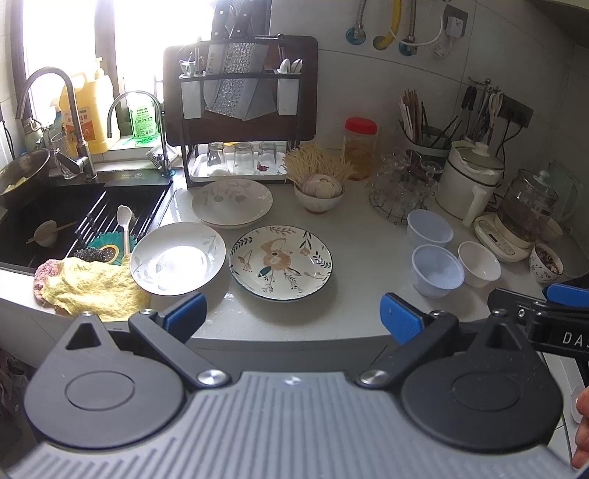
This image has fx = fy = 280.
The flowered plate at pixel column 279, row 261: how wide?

~0.185 meters

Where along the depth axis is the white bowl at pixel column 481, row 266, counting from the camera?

~0.544 meters

